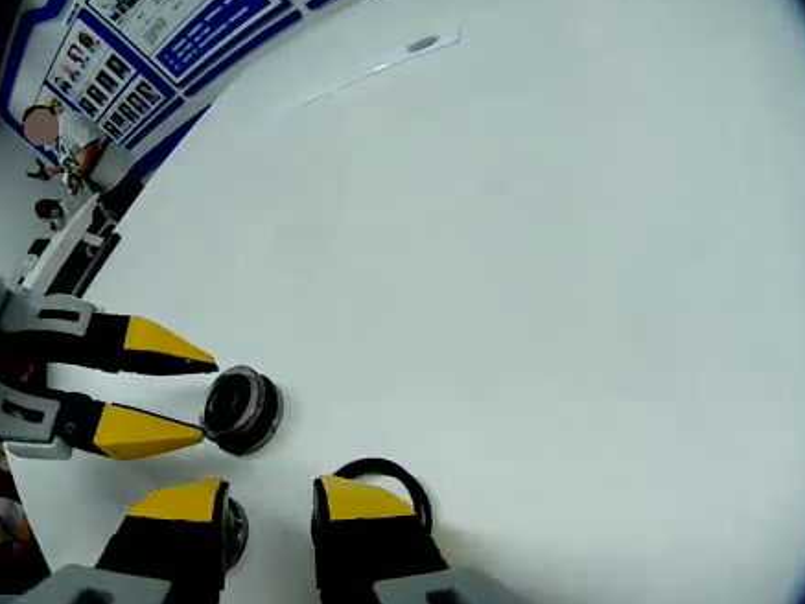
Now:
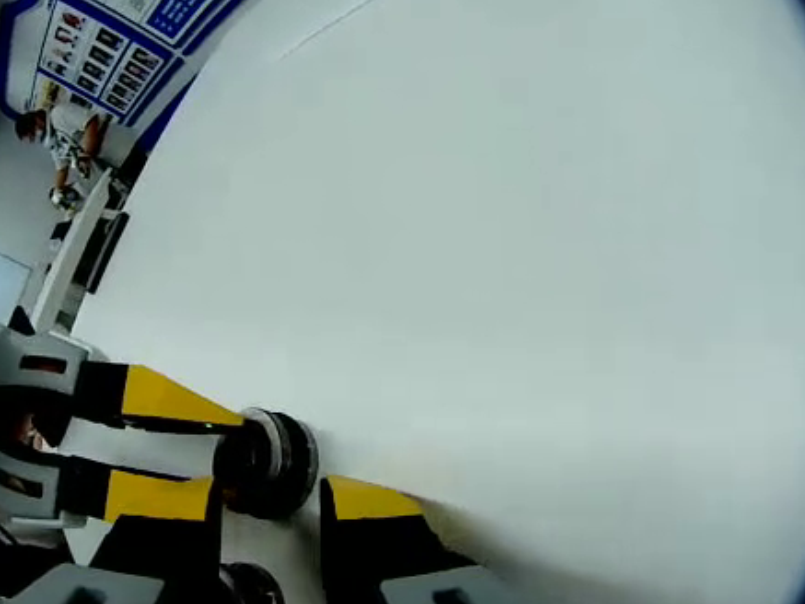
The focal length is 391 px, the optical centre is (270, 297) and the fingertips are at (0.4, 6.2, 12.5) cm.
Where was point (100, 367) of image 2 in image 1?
[107, 317]
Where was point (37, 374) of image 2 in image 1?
[54, 322]
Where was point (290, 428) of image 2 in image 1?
[267, 386]
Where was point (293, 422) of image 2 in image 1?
[271, 383]
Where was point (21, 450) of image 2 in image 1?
[26, 386]
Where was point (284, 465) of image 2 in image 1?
[255, 413]
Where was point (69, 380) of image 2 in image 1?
[81, 325]
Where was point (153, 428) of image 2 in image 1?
[144, 370]
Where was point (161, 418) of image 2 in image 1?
[153, 353]
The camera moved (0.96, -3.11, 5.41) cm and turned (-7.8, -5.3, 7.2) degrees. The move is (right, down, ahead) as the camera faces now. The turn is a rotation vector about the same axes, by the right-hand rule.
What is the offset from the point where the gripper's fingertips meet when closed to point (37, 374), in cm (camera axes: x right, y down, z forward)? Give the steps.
Same point in image 1: (54, 322)
Lens distortion: too large to triangulate
Depth ~ 14.0 cm
Right of the camera ~ -9.7 cm
Down from the camera ~ 3.2 cm
Offset = (right, down, depth) - fingertips = (-9.7, 3.2, 14.0) - (0.4, 6.2, 12.5) = (-10.1, -3.0, 1.5) cm
Between the fingers? no
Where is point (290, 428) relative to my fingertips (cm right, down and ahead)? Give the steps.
Same point in image 1: (267, 386)
Lens distortion: small
Without the rotation = (267, 386) rotated by (7.8, 5.3, -7.2) degrees = (311, 329)
Disparity in y = 329 - 428 = -99 px
Pixels from centre = 329 - 297 = 32 px
Depth = (focal length * move down - pixels from centre * move ahead) / disparity = (391 * (-3.11) - 32 * 5.41) / (-99) = (-1216.01 - 173.12) / (-99) = -1389.13 / (-99) = 14.0 cm
Right of the camera ~ 0.7 cm
Down from the camera ~ 4.9 cm
Offset = (right, down, depth) - fingertips = (0.7, 4.9, 14.0) - (0.4, 6.2, 12.5) = (0.3, -1.3, 1.5) cm
Between the fingers? maybe
